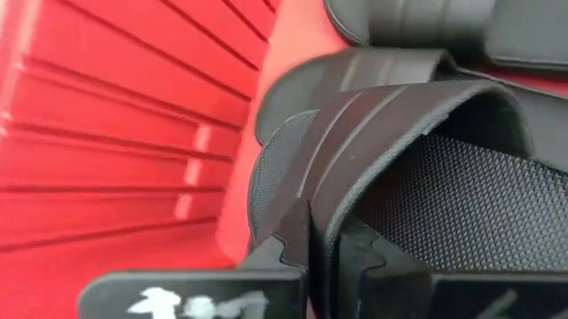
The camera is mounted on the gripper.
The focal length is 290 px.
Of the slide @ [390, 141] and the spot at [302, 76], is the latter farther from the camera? yes
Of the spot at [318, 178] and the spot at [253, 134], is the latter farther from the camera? yes
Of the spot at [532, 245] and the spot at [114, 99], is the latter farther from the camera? yes
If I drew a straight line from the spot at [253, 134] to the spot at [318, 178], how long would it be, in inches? about 8.0 inches
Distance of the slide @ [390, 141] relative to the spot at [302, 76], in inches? about 7.5 inches
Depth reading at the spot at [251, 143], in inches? about 11.7 inches
